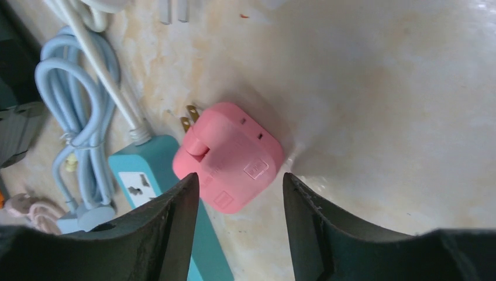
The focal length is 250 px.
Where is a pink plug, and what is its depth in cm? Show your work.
Location: (230, 150)
Endpoints: (190, 127), (263, 190)
Size in the image = √((263 − 190)² + (190 − 127)²) = 96 px
Actual size ≈ 5.8 cm
Depth = focal length × actual size / size in the image = 250 × 5.8 / 96 = 15.1 cm
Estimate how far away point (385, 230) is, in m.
0.071
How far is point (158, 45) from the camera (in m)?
0.161
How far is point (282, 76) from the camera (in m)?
0.131
